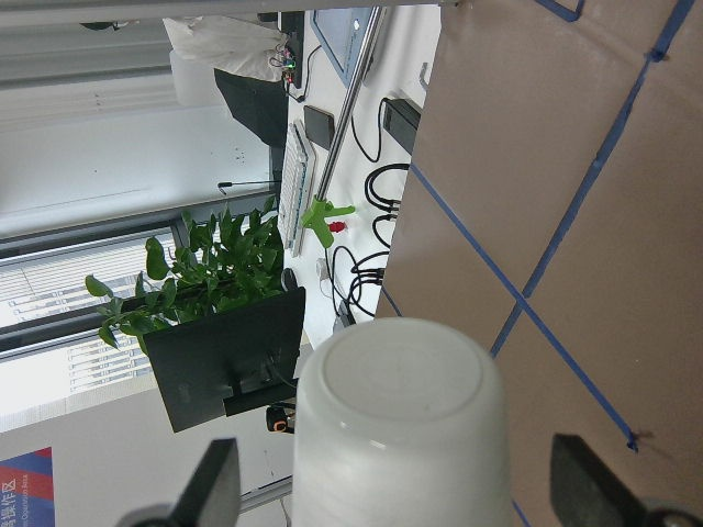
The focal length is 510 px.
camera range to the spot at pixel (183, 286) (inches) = 119.3
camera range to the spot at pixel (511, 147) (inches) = 18.8
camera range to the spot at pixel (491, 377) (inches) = 5.9
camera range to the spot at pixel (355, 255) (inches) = 43.4
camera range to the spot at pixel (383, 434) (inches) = 5.3
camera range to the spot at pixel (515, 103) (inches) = 18.1
